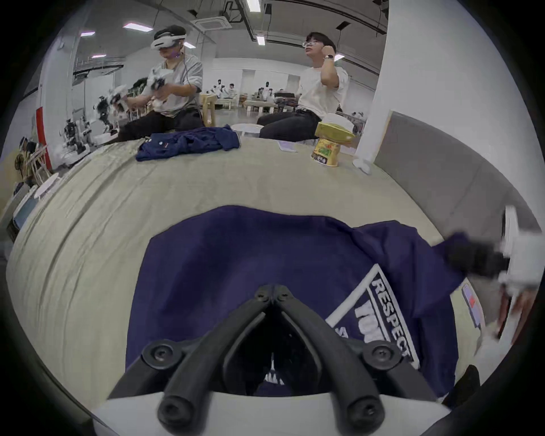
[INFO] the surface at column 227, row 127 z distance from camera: 25.3 in
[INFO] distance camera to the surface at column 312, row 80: 32.8 in
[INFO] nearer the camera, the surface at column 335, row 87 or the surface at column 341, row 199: the surface at column 341, row 199
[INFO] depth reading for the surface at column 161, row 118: 32.9 in
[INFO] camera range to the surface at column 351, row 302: 8.4 in
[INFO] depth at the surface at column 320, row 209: 14.9 in
